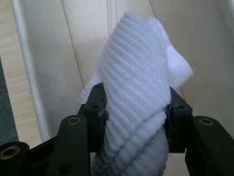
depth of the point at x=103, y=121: 81 millimeters
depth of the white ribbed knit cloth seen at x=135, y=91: 82 millimeters
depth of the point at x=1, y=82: 823 millimeters
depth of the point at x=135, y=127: 77 millimeters
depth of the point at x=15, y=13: 79 millimeters
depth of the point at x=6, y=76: 183 millimeters
